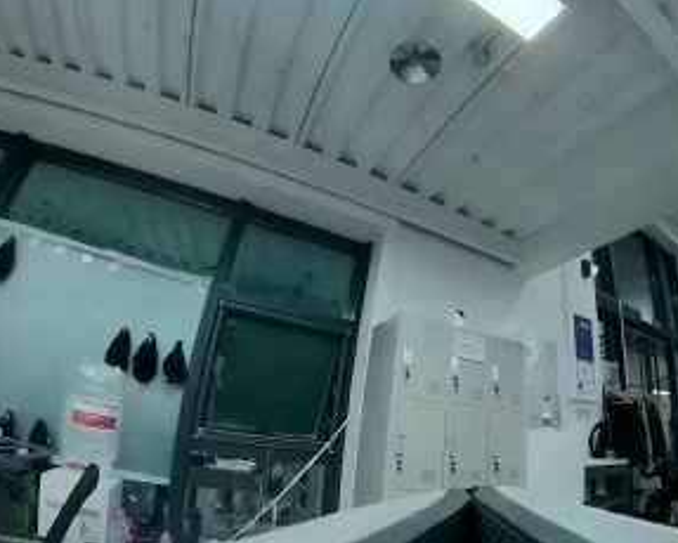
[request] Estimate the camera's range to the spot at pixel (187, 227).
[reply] 2.60m.
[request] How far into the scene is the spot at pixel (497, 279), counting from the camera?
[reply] 2.74m.
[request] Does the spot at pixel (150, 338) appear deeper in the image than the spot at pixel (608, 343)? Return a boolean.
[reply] False
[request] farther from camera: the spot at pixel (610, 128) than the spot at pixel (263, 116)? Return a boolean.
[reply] False
